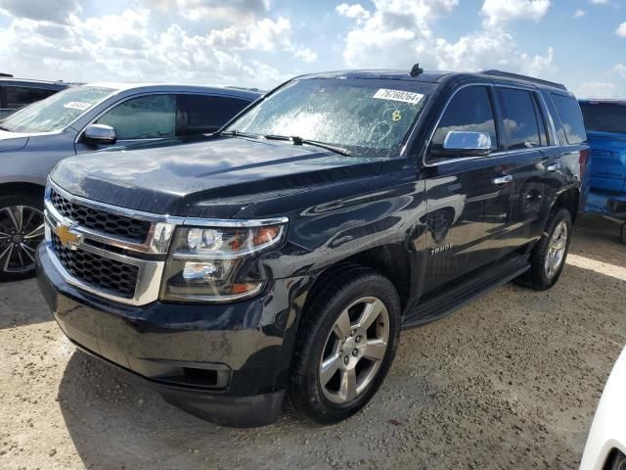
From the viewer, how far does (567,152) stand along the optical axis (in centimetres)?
490

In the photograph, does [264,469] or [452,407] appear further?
[452,407]

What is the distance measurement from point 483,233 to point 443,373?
101 centimetres

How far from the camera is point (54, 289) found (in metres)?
2.55

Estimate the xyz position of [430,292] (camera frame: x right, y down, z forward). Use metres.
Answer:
(0.75, 0.36, 3.32)

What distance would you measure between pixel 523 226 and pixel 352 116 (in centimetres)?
188

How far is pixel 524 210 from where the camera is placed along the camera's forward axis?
4.21m

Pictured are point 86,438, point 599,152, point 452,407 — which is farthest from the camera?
point 599,152

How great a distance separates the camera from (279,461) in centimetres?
252

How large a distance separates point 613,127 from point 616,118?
0.15m

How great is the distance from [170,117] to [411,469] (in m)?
4.10

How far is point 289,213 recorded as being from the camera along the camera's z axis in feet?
7.49

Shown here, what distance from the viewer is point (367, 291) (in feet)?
8.70

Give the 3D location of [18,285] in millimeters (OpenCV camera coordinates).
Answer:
(-2452, 419, 4340)

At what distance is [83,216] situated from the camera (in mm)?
2457

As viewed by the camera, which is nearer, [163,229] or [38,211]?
[163,229]

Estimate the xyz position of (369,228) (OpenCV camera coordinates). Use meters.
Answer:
(0.28, -0.03, 2.61)

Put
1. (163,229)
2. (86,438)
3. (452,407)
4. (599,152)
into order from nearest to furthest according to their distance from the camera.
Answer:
(163,229)
(86,438)
(452,407)
(599,152)

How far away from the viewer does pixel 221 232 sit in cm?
216

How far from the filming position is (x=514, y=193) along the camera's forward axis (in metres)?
3.98

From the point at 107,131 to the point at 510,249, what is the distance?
11.3 ft

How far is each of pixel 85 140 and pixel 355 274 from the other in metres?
3.11

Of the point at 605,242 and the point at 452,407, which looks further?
the point at 605,242
